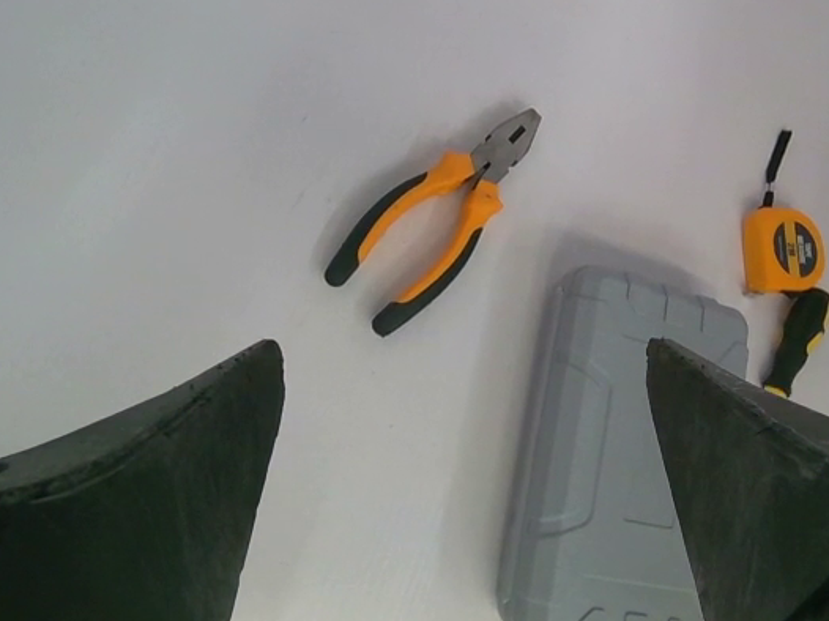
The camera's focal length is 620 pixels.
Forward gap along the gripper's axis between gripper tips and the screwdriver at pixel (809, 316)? 16.5 cm
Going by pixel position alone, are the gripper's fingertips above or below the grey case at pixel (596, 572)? Above
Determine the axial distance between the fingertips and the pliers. 19.7 cm
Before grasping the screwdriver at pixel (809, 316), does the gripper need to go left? No
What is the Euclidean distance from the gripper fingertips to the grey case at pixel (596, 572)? 20.6 cm
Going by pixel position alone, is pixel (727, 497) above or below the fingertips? Below
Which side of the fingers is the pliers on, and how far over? 0.7 cm to the right
